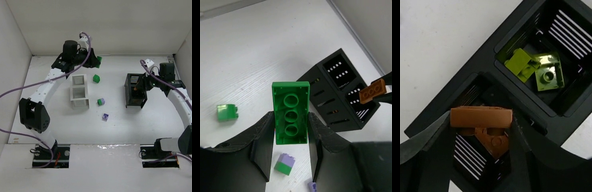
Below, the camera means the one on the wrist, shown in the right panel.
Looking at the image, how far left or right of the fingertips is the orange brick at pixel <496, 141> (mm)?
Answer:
Right: 12mm
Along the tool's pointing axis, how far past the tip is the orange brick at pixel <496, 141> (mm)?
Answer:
52mm
